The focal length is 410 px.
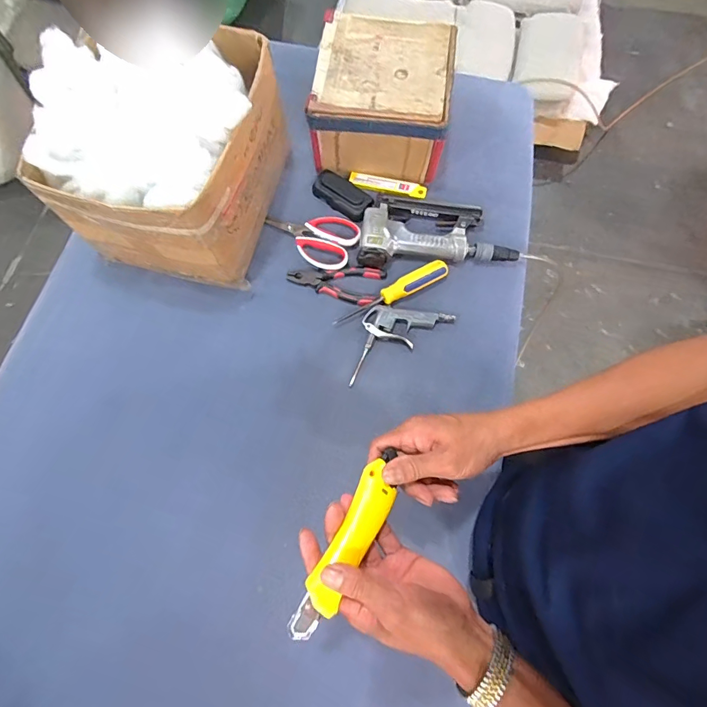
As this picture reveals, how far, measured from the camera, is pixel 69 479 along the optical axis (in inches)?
22.64

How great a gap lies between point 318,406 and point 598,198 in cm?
159.7

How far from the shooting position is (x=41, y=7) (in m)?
1.273

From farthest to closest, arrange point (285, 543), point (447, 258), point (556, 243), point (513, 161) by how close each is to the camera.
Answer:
1. point (556, 243)
2. point (513, 161)
3. point (447, 258)
4. point (285, 543)

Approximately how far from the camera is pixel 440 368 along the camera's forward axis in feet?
2.047

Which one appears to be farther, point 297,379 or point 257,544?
point 297,379

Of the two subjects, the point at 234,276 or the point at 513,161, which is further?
the point at 513,161

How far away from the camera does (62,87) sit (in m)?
0.519

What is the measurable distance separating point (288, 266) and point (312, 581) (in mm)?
469

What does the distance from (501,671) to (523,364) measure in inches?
47.06

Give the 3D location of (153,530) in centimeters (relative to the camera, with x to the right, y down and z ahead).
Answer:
(-26.8, 23.7, 55.2)

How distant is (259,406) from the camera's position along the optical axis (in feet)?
2.002

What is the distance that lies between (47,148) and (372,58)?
18.91 inches

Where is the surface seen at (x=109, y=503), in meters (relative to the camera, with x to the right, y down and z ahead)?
(-0.335, 0.206, 0.566)

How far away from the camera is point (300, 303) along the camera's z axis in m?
0.649

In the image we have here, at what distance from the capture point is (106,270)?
2.171 ft

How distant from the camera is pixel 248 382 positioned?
61.7 centimetres

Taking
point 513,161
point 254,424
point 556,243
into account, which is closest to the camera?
point 254,424

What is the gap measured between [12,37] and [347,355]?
1575mm

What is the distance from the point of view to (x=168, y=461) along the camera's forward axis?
592 mm

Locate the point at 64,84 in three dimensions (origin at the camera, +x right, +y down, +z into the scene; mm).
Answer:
(-368, -343, 520)

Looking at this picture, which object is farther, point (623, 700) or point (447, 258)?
point (447, 258)

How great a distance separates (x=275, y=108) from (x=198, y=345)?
37.7 cm
